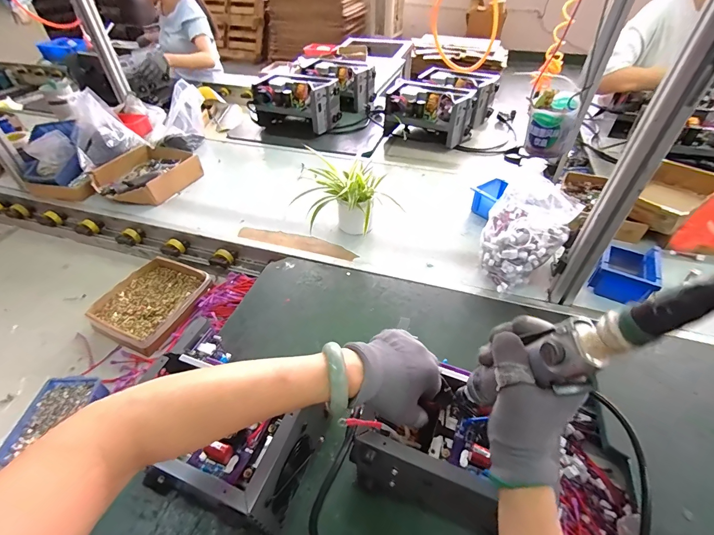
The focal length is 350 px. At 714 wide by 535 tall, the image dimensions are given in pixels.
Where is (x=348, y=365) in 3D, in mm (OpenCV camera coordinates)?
(-8, 95, 334)

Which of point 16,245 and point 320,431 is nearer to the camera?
point 320,431

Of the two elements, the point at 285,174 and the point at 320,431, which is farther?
the point at 285,174

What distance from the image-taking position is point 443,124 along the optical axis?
1.228 metres

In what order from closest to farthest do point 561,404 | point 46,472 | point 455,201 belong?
point 46,472
point 561,404
point 455,201

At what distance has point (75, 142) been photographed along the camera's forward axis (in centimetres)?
107.8

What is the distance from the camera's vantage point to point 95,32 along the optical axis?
1178mm

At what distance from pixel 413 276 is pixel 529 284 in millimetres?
248

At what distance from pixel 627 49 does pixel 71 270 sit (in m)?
1.944

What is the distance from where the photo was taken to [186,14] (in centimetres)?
168.3

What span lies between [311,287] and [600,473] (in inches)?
23.62

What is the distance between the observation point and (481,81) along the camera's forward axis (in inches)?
52.49

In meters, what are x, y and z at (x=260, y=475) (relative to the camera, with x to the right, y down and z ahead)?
(-0.099, 0.214, 0.356)

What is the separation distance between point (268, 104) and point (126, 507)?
129.2cm

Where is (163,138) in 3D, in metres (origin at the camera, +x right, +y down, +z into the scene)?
(-0.718, -0.481, 1.291)

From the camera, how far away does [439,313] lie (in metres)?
0.725

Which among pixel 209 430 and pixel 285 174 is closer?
pixel 209 430

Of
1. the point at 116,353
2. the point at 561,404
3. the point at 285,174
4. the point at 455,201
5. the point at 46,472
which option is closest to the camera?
the point at 46,472

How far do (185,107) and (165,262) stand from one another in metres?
0.659

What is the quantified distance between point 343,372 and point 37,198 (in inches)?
48.23

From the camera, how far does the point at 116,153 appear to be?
1093mm

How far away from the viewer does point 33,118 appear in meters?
1.500

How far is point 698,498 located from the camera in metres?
0.463
